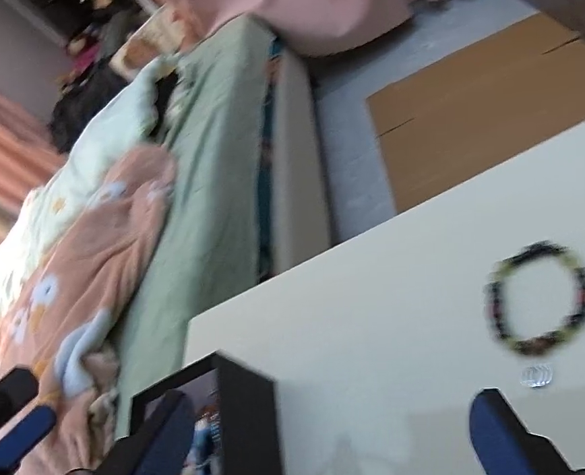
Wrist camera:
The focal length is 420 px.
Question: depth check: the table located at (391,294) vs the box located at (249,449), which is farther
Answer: the table

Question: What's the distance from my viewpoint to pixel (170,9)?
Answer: 1465 mm

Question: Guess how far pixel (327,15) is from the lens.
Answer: 1322 mm

